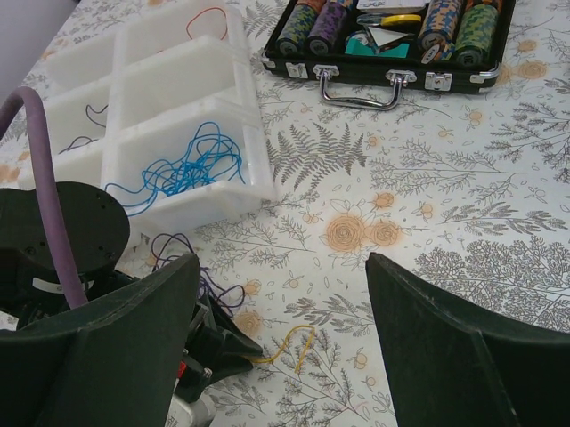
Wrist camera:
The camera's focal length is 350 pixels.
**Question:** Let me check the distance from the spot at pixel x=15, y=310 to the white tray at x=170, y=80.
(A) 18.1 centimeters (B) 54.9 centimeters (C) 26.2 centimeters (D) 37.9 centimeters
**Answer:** D

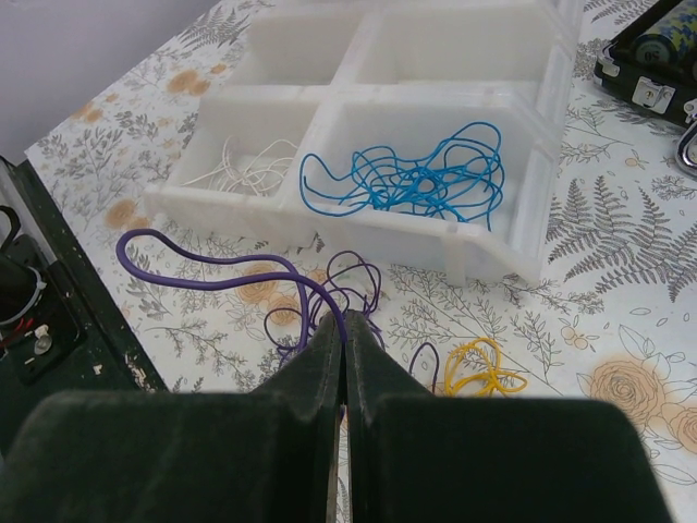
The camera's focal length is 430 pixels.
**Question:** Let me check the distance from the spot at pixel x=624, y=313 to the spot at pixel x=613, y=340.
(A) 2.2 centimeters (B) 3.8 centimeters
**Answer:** A

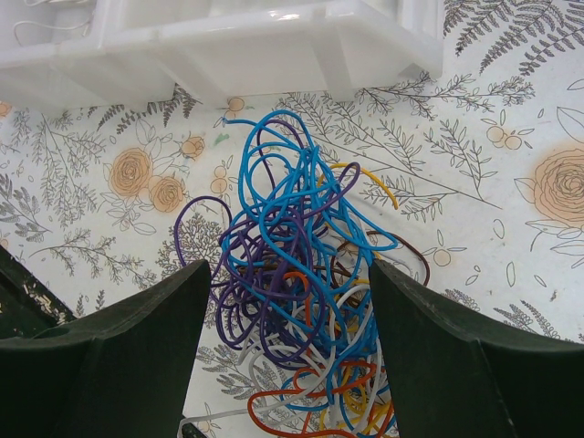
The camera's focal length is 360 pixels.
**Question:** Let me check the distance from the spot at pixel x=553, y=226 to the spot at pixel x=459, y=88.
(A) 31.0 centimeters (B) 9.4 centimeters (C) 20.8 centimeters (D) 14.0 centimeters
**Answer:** B

